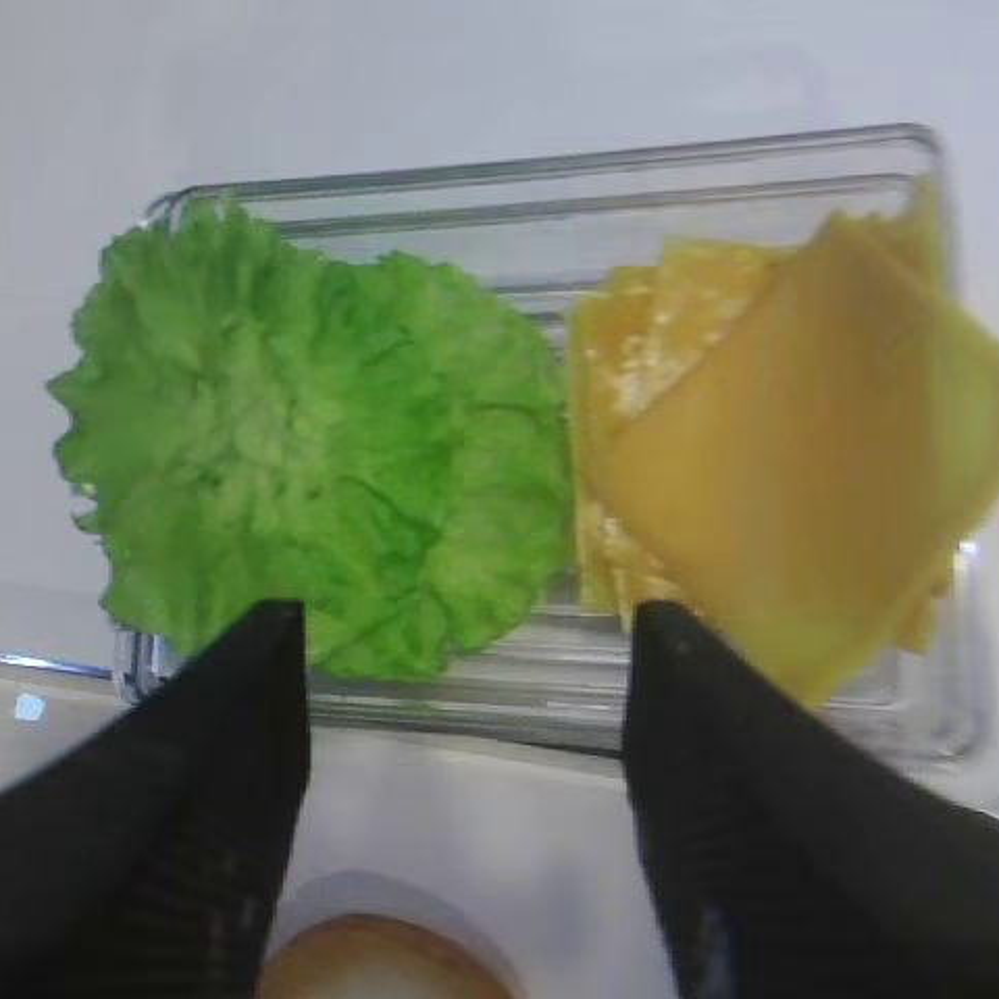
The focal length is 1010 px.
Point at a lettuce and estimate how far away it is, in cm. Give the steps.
Position in the image: (321, 494)
Endpoints: (62, 407), (569, 480)
Size in pixels = √((569 − 62)² + (480 − 407)²) = 512 px
Physical size ≈ 12.5 cm
Distance = focal length × physical size ÷ size in pixels = 1010 × 12.5 ÷ 512 = 24.7 cm
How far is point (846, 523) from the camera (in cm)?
21.9
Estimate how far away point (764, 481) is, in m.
0.238
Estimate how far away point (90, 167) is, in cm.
36.2
